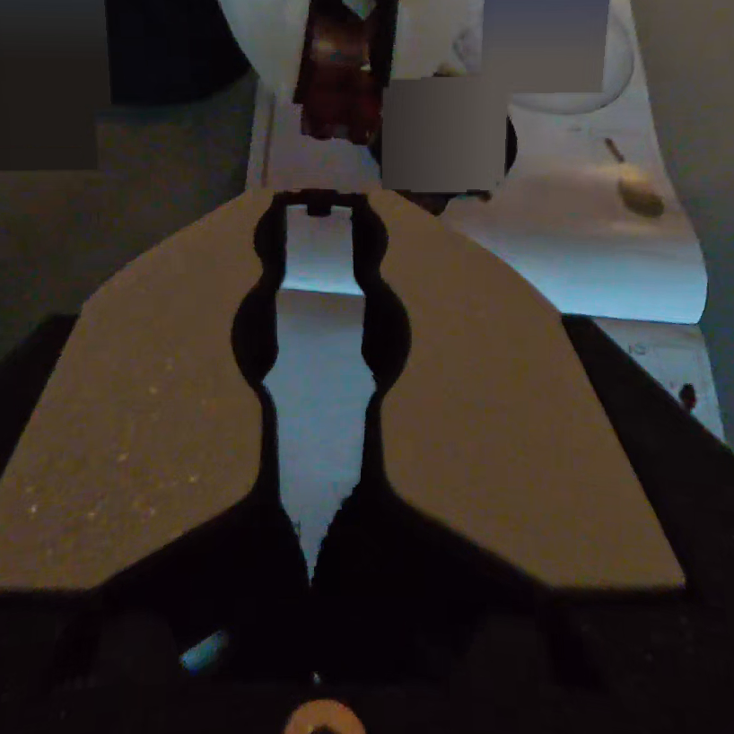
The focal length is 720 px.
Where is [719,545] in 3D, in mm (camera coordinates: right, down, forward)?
(32, 15, 72)

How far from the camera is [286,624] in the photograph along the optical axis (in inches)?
8.82

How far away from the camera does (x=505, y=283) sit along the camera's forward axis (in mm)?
100

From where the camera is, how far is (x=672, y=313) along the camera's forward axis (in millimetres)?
280

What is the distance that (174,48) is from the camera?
0.27m

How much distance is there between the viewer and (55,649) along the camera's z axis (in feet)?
0.20

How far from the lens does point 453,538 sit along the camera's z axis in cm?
7.1

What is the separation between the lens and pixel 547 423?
8.2cm

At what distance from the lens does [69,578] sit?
0.07 m

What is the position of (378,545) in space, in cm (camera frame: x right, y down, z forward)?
(0.3, 5.1, 23.3)

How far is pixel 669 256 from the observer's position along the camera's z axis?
280 mm
